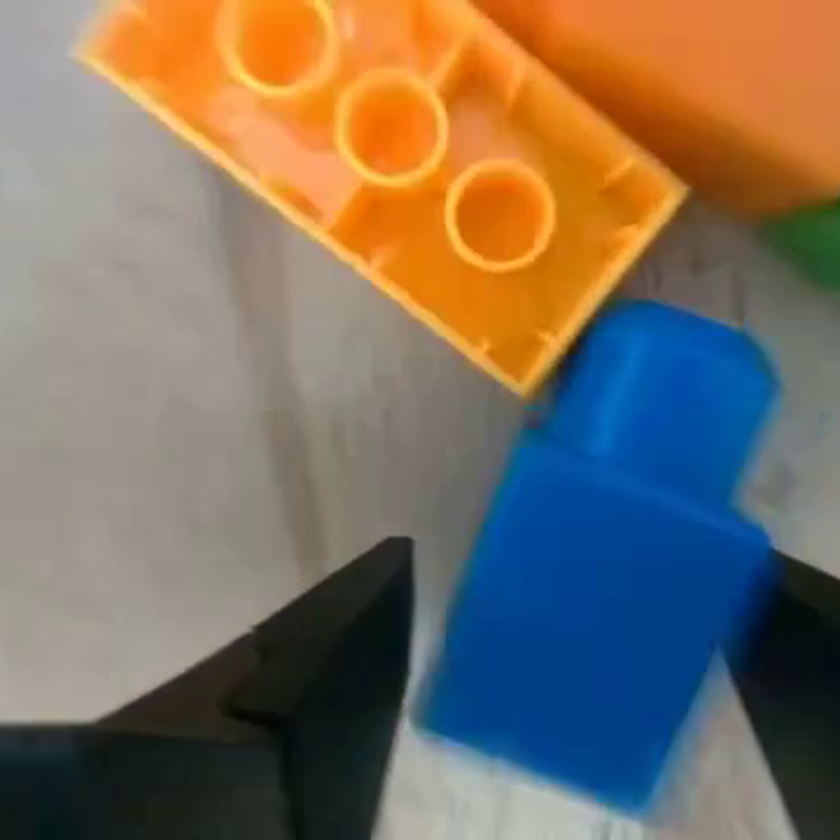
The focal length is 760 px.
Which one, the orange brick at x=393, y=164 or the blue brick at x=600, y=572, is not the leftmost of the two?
The blue brick.
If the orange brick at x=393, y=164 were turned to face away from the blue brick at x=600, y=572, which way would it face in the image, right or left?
Left.
